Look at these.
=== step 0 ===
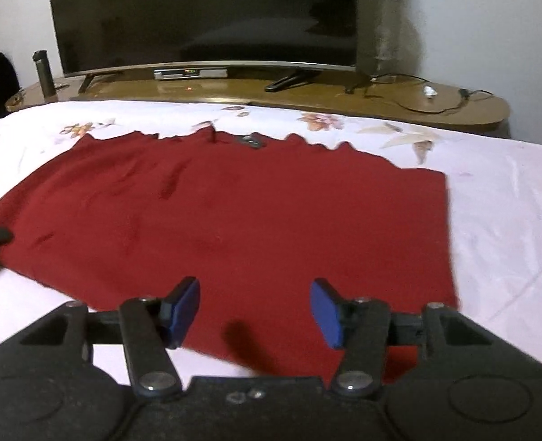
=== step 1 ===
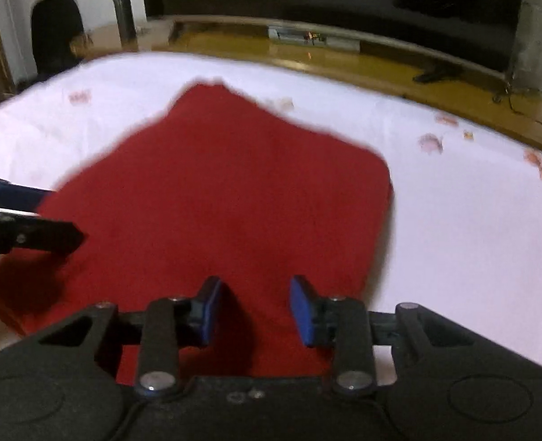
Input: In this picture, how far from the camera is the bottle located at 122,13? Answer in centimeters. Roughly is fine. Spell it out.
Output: ninety-five centimetres
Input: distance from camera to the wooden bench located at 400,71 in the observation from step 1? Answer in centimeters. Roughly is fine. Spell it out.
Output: seventy-four centimetres
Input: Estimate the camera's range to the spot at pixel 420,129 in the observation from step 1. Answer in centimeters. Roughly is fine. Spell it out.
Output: thirty-four centimetres
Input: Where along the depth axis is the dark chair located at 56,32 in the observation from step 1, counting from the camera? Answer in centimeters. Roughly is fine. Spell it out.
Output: one hundred sixty-two centimetres
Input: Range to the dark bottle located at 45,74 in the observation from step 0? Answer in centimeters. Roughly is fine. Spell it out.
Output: one hundred six centimetres
